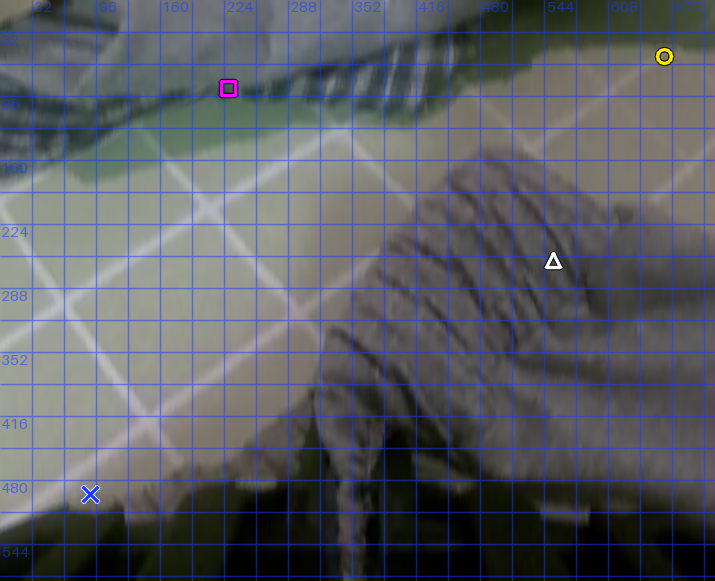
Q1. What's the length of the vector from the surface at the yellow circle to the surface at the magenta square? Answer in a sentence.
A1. I get 16.9 centimeters.

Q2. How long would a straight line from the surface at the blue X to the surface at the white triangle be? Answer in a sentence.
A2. The distance is about 12.7 centimeters.

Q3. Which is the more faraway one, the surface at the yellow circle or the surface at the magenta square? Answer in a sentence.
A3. The surface at the yellow circle is further away.

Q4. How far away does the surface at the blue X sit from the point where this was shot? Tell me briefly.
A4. Approximately 16.4 centimeters.

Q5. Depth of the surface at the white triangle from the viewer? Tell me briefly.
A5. Close to 18.9 centimeters.

